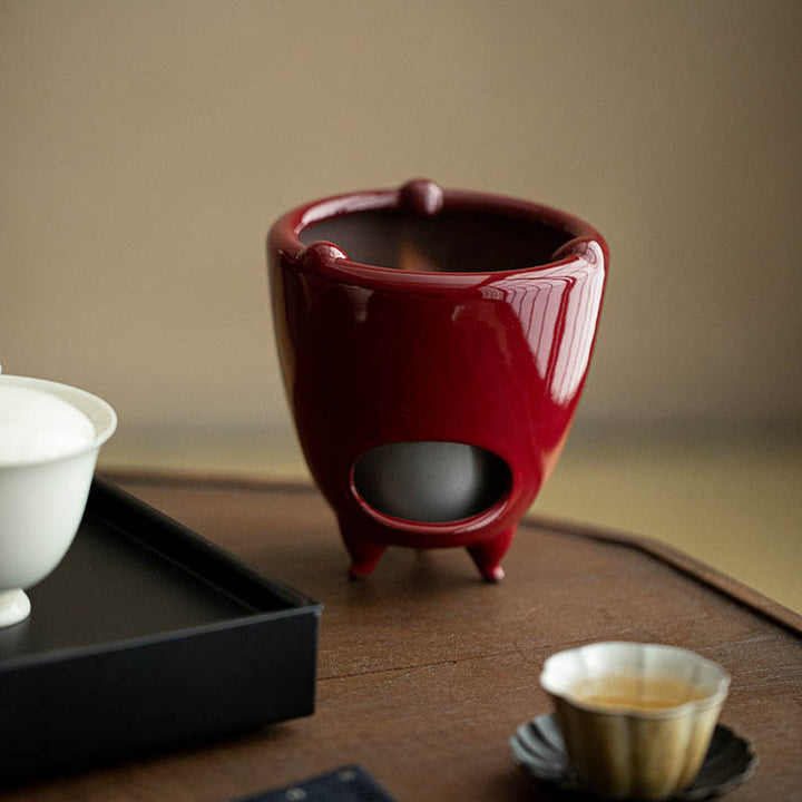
I need the width of the stove leg at (491, 555). Answer: 1.4 cm
Estimate how far from the lens the dark metal saucer is. Answer: 59.6 cm
How long do you think the dark metal saucer is? Answer: 7.9 cm
